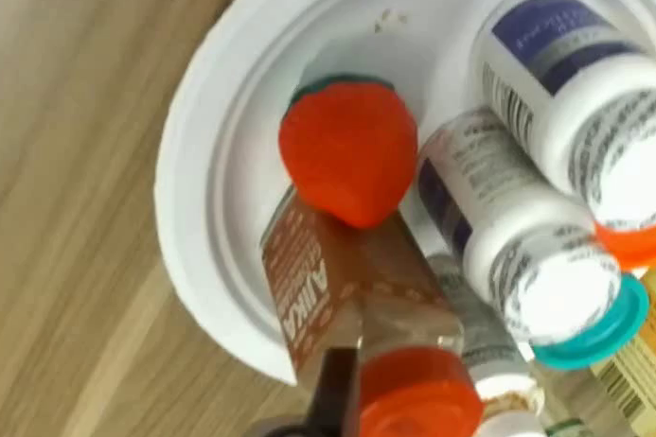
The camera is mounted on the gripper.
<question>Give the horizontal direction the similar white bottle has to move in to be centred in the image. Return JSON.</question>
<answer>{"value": "left"}</answer>
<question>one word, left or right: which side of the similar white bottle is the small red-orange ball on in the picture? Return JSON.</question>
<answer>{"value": "left"}</answer>
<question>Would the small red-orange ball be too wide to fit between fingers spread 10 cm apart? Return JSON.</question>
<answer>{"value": false}</answer>
